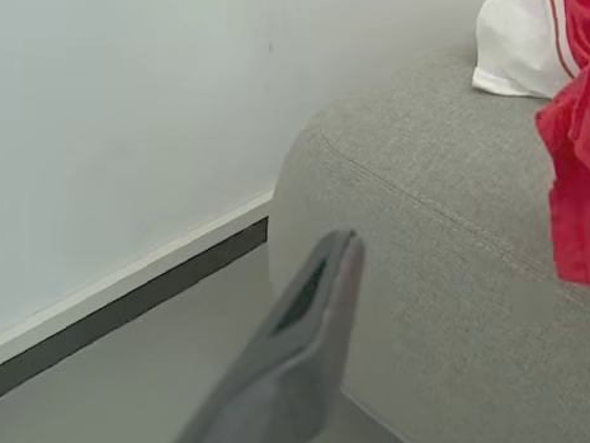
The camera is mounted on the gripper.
### what depth is the spot at pixel 471,113 at
(in inches) Roughly is fine.
18

### Please determine how far apart the spot at pixel 514,362 and the spot at pixel 190,88 are. (in inches) Roughly is fine.
18

### Estimate the distance between the camera and the spot at pixel 514,362. (in inches) Roughly is fine.
15

### How far into the scene is the spot at pixel 216,213, counting from the camera? (in inches) Roughly is fine.
32

